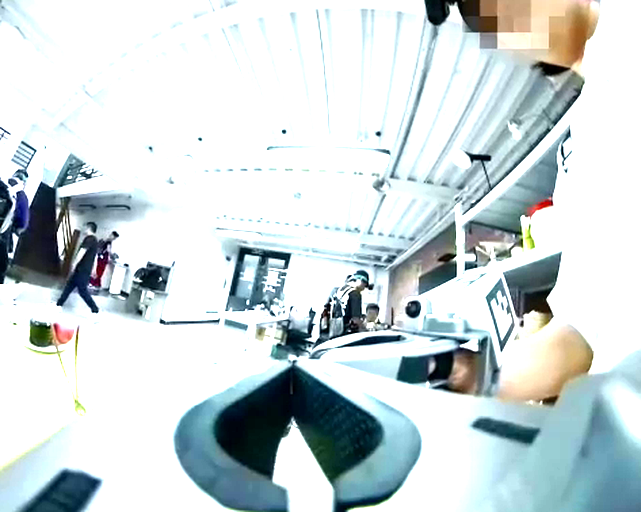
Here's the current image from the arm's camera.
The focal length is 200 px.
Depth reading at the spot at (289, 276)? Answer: The estimated depth of the spot at (289, 276) from the camera is 4.14 meters.
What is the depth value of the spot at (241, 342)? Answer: The spot at (241, 342) is at a depth of 3.48 meters.
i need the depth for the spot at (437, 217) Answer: The spot at (437, 217) has a depth from the camera of 2.92 meters.
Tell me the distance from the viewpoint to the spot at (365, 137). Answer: The estimated depth of the spot at (365, 137) from the camera is 1.86 meters.
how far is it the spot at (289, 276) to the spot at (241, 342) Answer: Measured in 3D, the distance from the spot at (289, 276) to the spot at (241, 342) is 1.60 meters.
